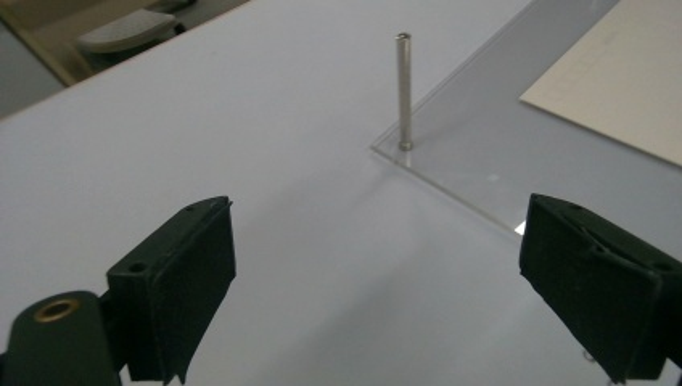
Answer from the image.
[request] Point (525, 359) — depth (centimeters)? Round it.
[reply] 13
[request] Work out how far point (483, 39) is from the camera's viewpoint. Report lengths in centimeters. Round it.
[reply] 25
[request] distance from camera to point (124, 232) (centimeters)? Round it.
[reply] 20
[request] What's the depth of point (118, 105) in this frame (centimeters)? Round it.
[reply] 28
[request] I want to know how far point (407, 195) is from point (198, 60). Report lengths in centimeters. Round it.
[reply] 23
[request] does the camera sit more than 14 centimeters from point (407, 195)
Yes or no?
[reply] yes
